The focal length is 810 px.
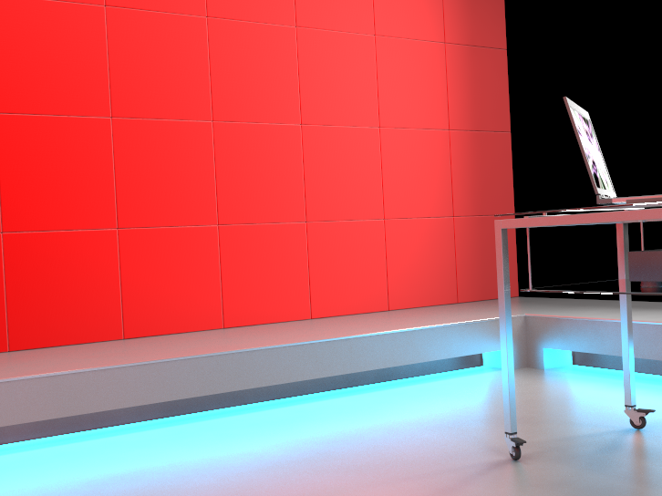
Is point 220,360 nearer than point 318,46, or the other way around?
point 220,360

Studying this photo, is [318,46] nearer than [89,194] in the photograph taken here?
No

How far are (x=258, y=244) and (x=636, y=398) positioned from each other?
185 cm

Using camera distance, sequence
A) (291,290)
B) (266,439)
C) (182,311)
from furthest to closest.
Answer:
(291,290), (182,311), (266,439)

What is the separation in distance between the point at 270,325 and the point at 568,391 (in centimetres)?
144

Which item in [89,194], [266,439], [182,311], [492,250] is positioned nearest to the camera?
[266,439]

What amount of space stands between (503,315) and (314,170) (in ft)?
6.76

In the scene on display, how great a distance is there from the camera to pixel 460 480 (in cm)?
212

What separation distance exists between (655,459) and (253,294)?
2166 millimetres

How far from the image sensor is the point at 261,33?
4030 mm

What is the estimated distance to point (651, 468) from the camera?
7.10 feet

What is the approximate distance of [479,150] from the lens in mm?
4823

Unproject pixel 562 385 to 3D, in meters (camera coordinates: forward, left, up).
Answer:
(3.38, -0.95, -0.57)

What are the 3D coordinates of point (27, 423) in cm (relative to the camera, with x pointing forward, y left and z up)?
(278, 106, -62)

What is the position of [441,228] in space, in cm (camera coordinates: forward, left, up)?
(465, -63, 11)

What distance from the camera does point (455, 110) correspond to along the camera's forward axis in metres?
4.73

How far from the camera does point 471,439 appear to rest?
8.32 feet

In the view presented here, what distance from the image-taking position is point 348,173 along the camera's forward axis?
14.1ft

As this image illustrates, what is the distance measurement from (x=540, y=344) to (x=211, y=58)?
2057mm

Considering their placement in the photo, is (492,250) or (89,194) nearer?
(89,194)

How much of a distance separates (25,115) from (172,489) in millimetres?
1944

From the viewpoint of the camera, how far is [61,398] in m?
2.65

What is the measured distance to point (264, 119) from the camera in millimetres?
4026
